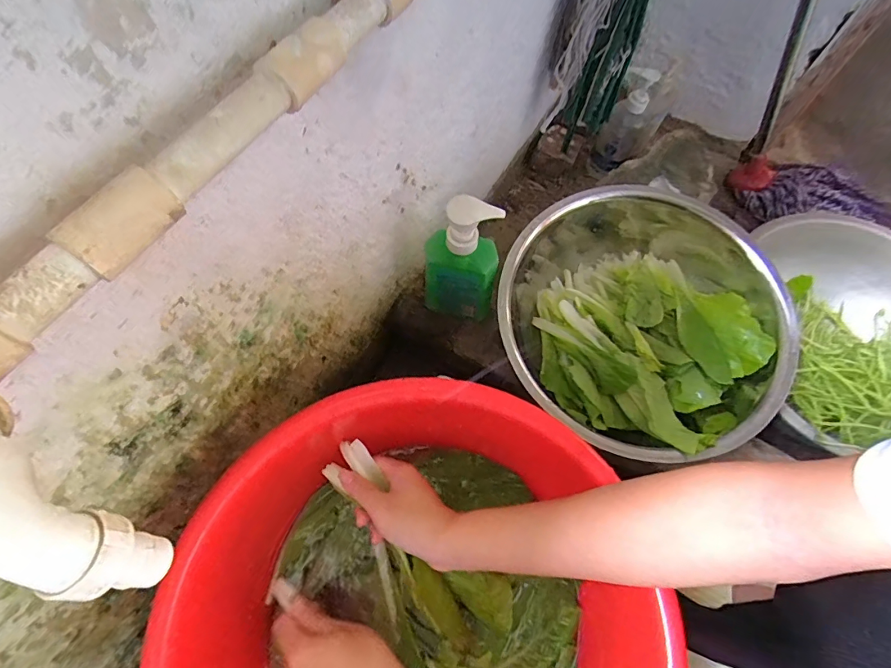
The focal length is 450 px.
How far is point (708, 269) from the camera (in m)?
0.502
